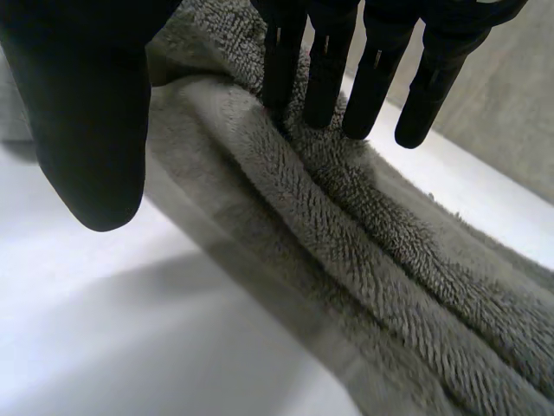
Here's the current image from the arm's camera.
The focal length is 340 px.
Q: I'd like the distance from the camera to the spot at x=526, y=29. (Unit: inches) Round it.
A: 20 in
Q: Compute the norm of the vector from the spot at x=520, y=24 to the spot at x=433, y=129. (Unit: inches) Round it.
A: 8 in
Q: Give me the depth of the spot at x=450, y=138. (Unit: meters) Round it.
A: 0.61 m
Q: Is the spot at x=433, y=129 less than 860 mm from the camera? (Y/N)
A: Y
